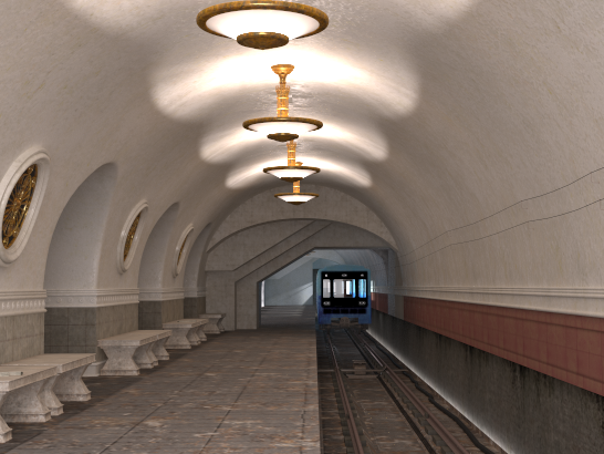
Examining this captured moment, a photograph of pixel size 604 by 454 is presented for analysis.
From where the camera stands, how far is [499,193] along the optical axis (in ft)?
38.5

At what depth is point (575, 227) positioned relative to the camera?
9005 mm

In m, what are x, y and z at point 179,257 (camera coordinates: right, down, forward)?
(-2.74, 0.68, 22.09)

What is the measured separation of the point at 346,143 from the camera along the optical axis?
58.9ft

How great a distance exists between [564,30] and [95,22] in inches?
157

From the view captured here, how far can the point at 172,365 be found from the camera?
15672mm

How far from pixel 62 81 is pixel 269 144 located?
982 cm

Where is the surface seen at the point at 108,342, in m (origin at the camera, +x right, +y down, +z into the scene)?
(-2.75, 1.65, 14.05)

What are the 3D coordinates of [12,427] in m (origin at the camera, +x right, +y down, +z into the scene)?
(-2.60, 1.80, 8.89)

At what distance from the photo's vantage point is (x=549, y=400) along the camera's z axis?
10818 millimetres

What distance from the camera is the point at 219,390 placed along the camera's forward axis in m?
12.0

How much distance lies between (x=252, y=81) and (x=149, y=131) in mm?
1511

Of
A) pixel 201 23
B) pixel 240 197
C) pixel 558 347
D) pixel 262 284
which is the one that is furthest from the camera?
pixel 262 284

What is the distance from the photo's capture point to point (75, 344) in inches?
550

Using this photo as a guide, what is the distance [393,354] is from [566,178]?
23033mm

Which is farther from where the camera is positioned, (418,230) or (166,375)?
(418,230)

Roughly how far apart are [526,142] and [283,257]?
19.7 metres

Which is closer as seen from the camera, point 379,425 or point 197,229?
point 379,425

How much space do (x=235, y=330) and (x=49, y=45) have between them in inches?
800

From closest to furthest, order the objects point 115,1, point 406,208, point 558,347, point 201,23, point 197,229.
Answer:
point 201,23
point 115,1
point 558,347
point 406,208
point 197,229

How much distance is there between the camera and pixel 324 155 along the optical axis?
20.4 metres

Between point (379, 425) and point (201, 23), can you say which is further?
point (379, 425)

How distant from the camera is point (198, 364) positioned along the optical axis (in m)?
15.9
